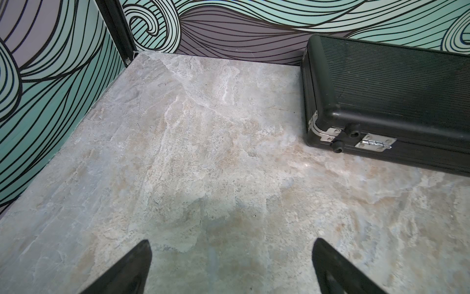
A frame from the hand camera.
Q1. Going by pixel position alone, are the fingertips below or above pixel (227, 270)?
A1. In the image, the fingertips are above pixel (227, 270).

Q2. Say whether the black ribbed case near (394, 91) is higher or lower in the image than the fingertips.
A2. In the image, the black ribbed case near (394, 91) appears higher than the fingertips.

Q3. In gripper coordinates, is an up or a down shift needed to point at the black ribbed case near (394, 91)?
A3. In the gripper frame, the vertical direction toward the black ribbed case near (394, 91) is up.

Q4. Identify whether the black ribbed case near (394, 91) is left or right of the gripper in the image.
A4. With the gripper as reference, the black ribbed case near (394, 91) sits to the right.

